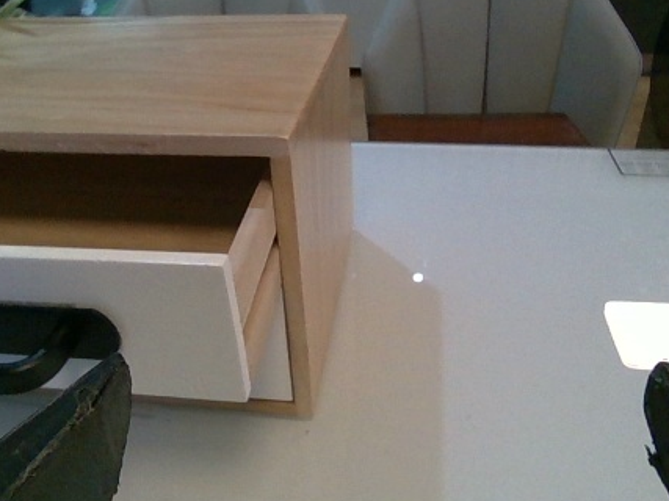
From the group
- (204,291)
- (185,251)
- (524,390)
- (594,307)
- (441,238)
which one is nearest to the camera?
(204,291)

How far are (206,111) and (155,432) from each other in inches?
8.95

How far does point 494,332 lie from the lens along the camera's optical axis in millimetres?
523

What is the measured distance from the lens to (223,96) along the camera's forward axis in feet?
1.237

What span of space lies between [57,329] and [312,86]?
21.0 cm

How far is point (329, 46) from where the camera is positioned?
18.24 inches

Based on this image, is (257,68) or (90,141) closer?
(90,141)

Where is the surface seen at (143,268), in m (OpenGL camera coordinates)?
(-0.078, -0.007, -0.255)

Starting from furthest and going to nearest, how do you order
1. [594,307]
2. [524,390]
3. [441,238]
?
[441,238]
[594,307]
[524,390]

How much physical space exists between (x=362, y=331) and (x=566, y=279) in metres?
0.207

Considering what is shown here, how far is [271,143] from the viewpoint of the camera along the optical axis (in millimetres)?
323

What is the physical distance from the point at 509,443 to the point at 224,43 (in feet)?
1.194

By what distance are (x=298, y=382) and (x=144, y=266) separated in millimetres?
194

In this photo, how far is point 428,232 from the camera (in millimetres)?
655

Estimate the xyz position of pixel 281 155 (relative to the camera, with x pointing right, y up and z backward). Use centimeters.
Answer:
(-2.8, 4.9, -32.5)

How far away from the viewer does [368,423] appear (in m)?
0.443

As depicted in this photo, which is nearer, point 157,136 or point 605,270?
point 157,136

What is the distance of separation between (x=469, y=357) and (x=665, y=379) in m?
0.415

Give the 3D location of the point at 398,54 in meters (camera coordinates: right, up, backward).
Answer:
(0.121, 0.372, -1.173)

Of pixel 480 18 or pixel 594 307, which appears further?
pixel 480 18

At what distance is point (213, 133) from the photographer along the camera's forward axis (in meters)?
0.328

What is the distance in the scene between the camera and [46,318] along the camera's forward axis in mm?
270

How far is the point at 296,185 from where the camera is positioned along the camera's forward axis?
0.342 metres
